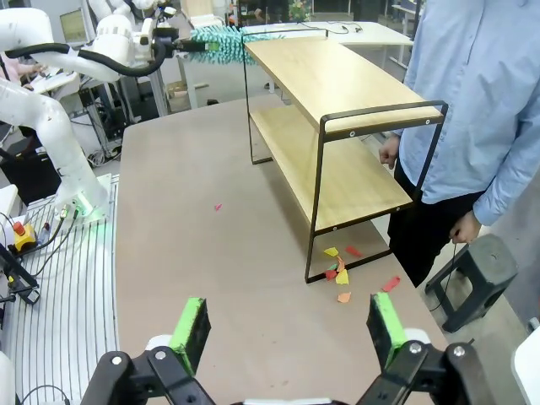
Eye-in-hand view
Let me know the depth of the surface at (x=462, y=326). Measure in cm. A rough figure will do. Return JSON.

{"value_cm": 123}

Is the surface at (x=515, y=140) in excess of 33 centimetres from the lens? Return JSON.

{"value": true}

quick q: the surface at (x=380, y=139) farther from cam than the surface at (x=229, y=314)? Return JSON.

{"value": true}

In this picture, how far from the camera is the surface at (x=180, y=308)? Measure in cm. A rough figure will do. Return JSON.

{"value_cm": 56}

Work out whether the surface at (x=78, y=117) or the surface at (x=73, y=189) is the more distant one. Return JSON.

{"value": "surface at (x=78, y=117)"}

